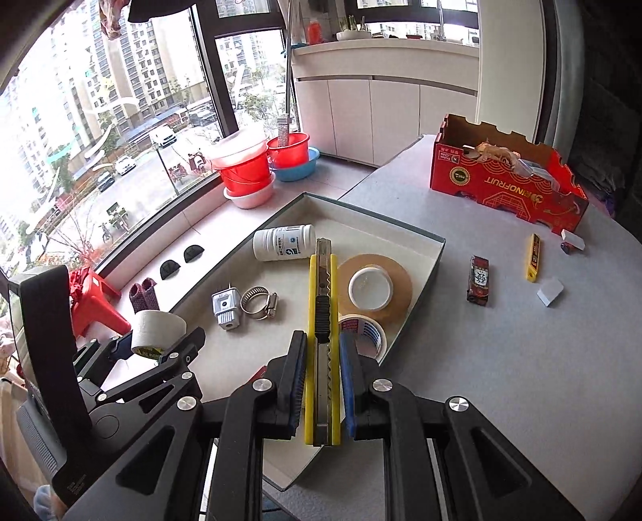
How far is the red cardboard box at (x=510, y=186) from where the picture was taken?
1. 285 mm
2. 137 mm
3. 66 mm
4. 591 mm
1
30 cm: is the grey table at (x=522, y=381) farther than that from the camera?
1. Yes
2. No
2
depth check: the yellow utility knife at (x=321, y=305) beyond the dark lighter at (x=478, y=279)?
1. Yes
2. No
2
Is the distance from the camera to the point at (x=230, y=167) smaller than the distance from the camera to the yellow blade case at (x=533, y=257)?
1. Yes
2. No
2
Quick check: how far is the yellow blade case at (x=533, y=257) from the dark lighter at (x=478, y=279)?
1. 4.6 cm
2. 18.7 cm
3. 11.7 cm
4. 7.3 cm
3
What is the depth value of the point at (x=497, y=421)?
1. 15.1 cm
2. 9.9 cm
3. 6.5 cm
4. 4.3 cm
1
